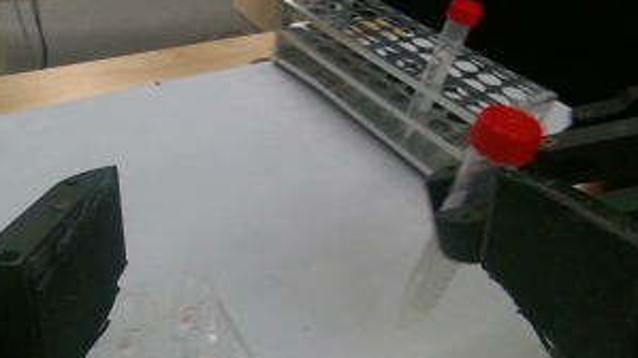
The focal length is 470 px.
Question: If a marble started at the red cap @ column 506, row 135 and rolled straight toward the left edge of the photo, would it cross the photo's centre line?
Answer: yes

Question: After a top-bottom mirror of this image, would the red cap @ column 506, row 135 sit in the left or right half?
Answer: right

